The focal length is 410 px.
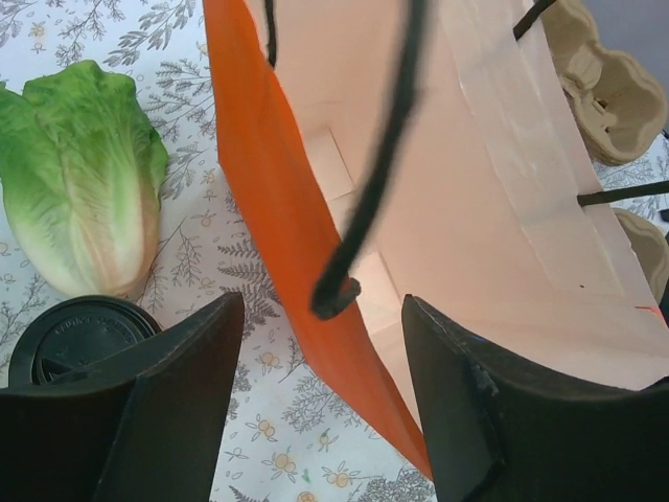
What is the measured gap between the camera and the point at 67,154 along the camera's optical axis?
28.2cm

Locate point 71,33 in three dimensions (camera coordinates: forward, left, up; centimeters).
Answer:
(37.6, 23.6, 20.5)

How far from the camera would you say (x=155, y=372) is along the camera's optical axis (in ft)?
0.26

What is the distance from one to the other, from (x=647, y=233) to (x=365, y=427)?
1.194 feet

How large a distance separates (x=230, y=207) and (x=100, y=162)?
12.0cm

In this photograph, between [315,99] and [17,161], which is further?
[315,99]

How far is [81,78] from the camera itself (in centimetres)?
30.5

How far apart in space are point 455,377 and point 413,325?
4.3cm

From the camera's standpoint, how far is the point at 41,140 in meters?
0.27

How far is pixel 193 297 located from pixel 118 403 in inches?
12.74

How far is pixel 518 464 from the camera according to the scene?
6.3 cm

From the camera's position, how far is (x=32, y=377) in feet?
0.78

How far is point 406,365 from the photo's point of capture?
40.8 cm

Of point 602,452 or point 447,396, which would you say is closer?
point 602,452

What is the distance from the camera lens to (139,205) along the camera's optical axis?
1.003 ft

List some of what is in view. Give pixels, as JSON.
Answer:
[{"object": "black cord handle", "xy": [366, 199]}, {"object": "orange paper bag", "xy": [274, 199]}]

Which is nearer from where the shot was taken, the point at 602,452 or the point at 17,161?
the point at 602,452

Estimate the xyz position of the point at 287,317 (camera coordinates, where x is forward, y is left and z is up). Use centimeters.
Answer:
(37.6, 3.5, -5.7)
